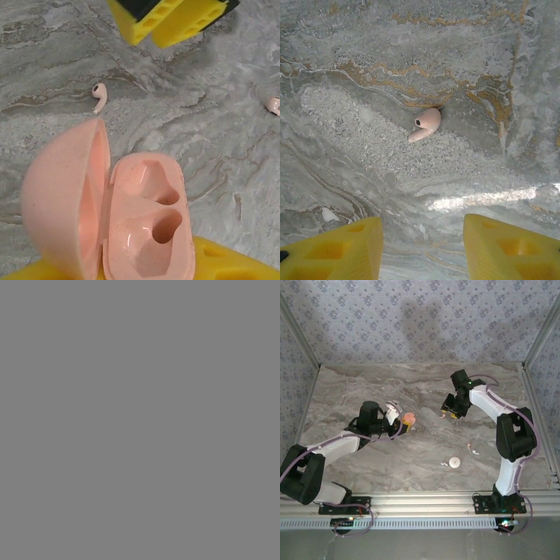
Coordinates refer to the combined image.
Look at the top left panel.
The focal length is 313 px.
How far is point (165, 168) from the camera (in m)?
0.075
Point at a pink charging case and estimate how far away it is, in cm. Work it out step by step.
Pixel: (143, 227)
Opposite edges: (74, 278), (175, 161)
Size in the image = √((175 − 74)² + (278 − 161)²) = 155 px
True size ≈ 3.5 cm
Distance = focal length × true size / size in the image = 313 × 3.5 / 155 = 7.1 cm
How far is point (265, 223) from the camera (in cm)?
25.5
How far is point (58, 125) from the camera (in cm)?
27.5
